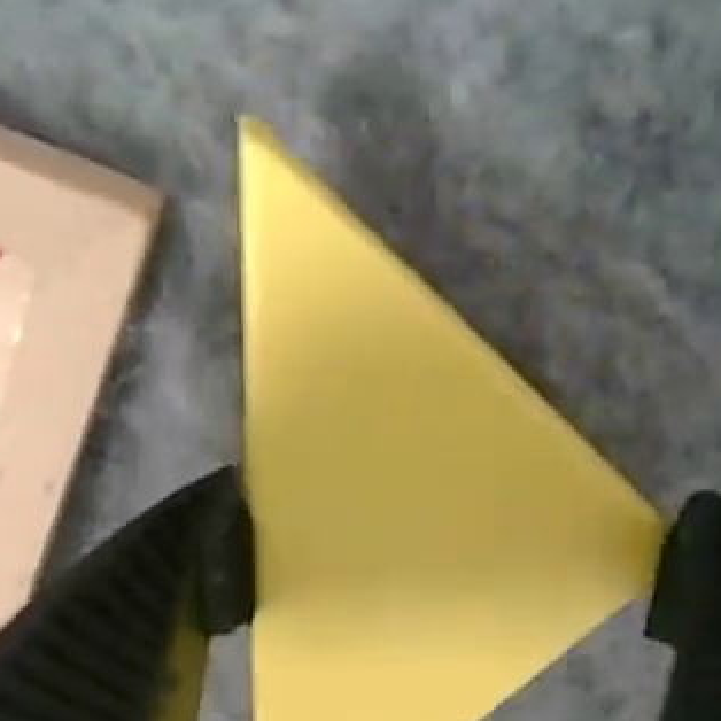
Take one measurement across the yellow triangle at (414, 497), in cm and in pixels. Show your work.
Real size ≈ 4.1 cm
Edges: (252, 503), (637, 491)
Size in the image = √((637 - 252)² + (503 - 491)²) = 385 px
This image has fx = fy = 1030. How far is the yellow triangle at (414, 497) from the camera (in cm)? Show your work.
Depth = focal length × real size / size in the image = 1030 × 4.1 / 385 = 11.0 cm
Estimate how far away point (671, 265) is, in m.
0.116
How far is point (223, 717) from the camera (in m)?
0.141
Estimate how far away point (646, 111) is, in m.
0.109
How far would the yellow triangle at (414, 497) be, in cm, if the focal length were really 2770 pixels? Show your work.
Depth = focal length × real size / size in the image = 2770 × 4.1 / 385 = 29.5 cm
